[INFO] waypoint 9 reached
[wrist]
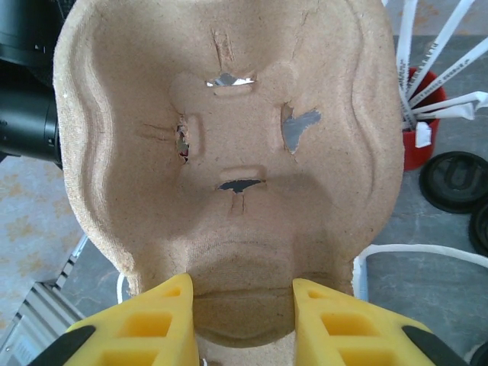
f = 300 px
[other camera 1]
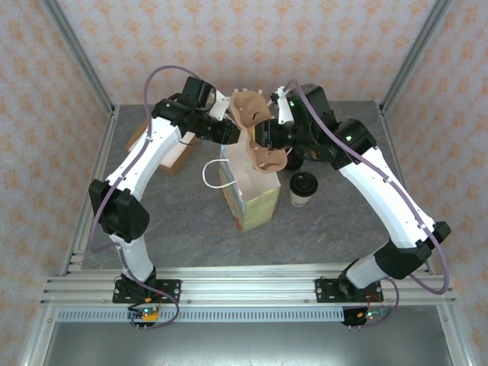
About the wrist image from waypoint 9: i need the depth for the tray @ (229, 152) about 12.2 centimetres
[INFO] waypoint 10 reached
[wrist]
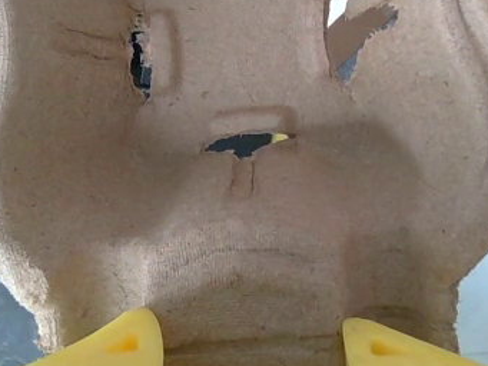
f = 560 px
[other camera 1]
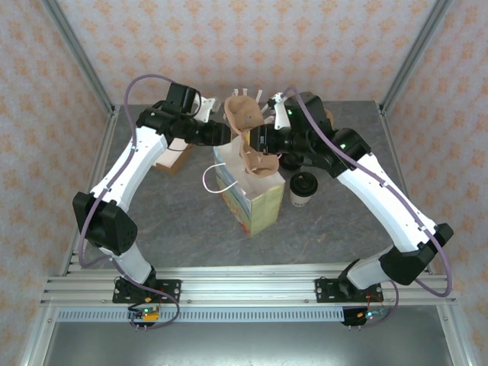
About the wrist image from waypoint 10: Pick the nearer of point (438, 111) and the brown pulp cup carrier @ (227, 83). point (438, 111)
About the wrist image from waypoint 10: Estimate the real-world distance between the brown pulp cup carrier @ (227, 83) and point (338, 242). about 4.7 centimetres
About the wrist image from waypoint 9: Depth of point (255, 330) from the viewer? about 8.9 centimetres
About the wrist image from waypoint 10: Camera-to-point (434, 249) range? about 9.2 centimetres
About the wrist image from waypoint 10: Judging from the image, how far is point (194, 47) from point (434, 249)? about 6.5 centimetres
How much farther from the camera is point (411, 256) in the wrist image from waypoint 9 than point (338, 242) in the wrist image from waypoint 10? 30.5 centimetres
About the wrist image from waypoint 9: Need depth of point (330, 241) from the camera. about 9.4 centimetres
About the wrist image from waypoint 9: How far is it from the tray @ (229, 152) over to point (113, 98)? about 4.7 centimetres
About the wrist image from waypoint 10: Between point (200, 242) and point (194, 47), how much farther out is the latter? about 2.8 centimetres
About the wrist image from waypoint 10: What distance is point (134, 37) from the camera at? about 11.9 centimetres
